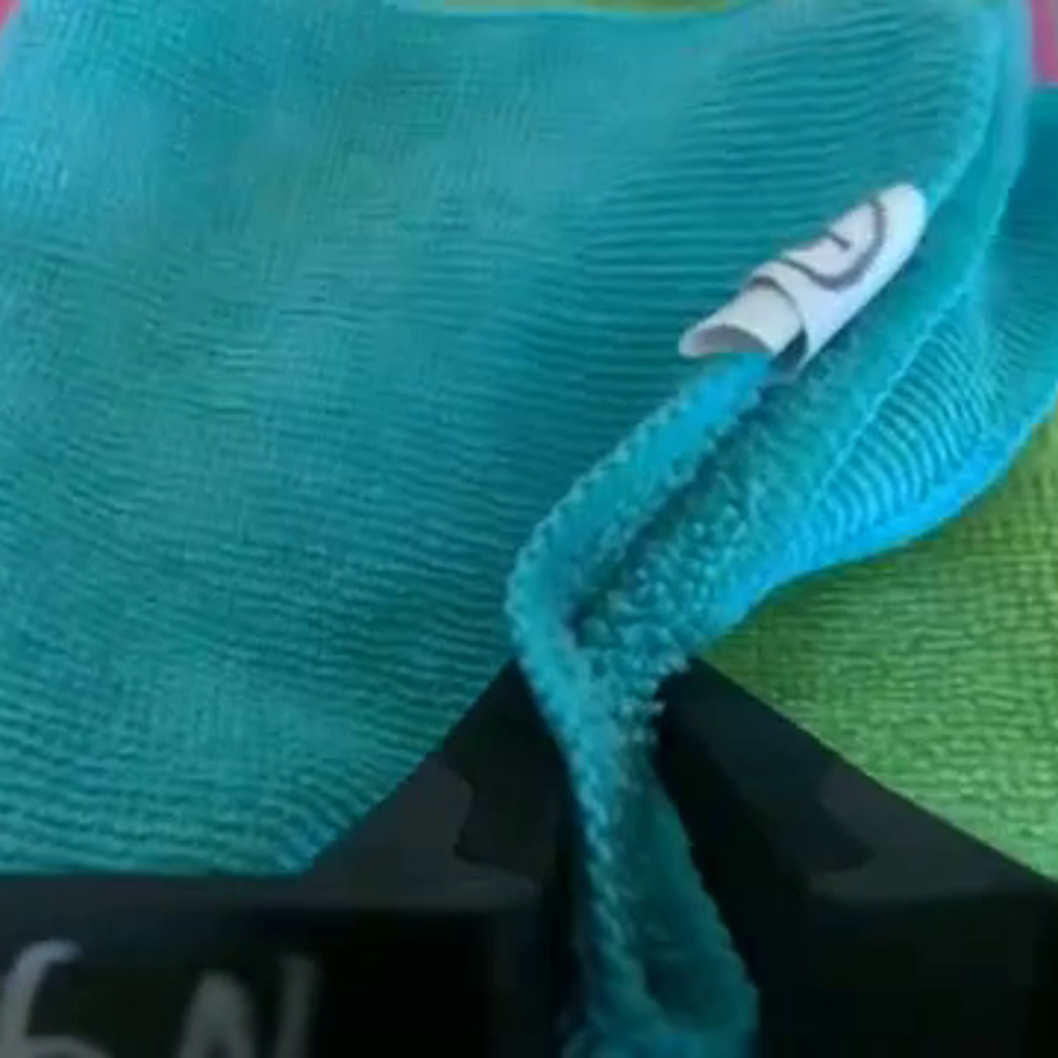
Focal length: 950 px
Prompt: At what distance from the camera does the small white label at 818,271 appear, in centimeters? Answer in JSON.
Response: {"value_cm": 10.5}

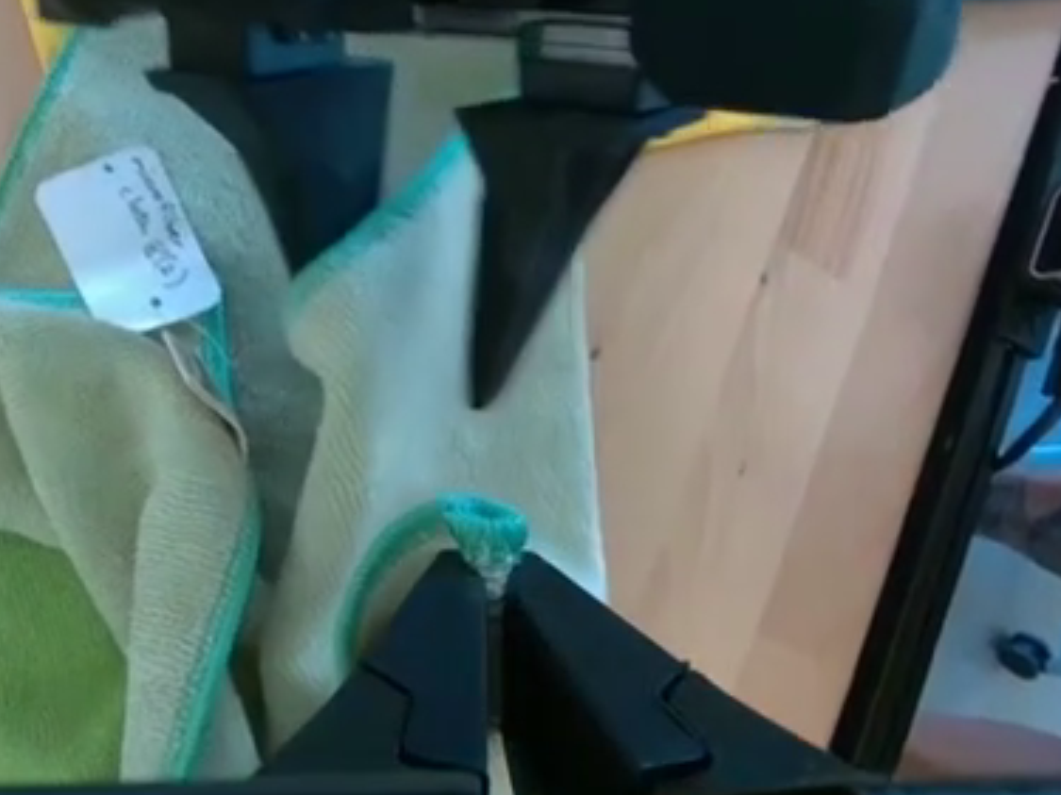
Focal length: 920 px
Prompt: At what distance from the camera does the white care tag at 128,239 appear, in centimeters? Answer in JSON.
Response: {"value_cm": 26.2}

